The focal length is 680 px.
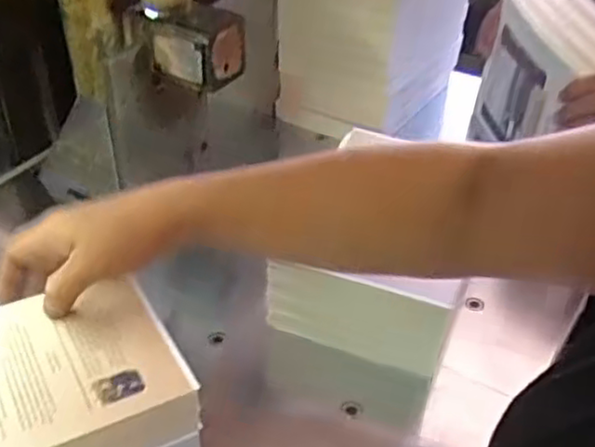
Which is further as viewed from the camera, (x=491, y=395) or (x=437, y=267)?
(x=491, y=395)

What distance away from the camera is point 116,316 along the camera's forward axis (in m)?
0.48

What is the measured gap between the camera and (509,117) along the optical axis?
781 millimetres

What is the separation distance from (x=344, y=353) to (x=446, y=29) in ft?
1.58

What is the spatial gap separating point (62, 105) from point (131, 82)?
0.20 meters

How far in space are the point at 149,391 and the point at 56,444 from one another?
0.07 m

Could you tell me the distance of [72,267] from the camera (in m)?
0.46

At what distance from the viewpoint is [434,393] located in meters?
0.55

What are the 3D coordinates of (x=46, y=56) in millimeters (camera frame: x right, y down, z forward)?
(-273, -180, 732)

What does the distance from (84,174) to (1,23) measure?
167mm

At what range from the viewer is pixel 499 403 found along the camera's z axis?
0.53m

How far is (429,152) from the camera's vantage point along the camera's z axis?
16.94 inches

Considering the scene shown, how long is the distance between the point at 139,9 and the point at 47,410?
40.0 cm

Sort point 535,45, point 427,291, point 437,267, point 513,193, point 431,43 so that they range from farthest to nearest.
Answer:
point 431,43 → point 535,45 → point 427,291 → point 437,267 → point 513,193

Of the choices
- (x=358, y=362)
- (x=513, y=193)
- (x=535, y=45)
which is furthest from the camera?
(x=535, y=45)

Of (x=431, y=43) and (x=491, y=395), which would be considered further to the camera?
(x=431, y=43)

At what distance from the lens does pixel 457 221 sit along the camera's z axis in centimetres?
42.6

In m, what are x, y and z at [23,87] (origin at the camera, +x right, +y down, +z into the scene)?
(-0.306, -0.151, 0.747)

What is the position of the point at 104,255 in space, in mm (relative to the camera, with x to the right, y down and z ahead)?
(-134, 23, 460)

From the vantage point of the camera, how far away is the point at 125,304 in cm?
48.9

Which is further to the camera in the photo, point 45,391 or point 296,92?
point 296,92

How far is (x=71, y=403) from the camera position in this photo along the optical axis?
418 mm

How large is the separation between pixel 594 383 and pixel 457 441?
0.29 m
